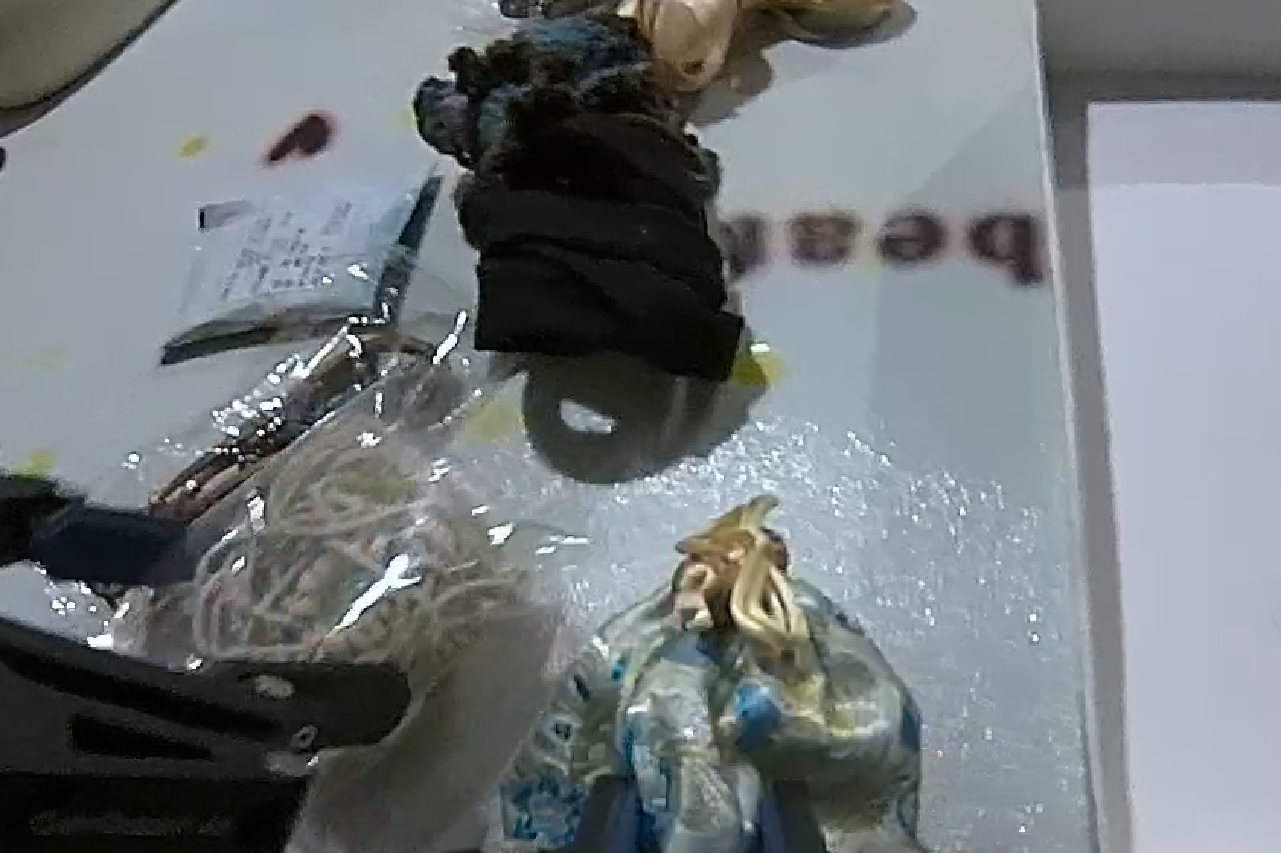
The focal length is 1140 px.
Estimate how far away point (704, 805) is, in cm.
13.8
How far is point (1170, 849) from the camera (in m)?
0.223
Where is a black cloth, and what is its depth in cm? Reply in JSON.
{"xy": [578, 276], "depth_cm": 28.1}
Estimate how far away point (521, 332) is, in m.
0.292
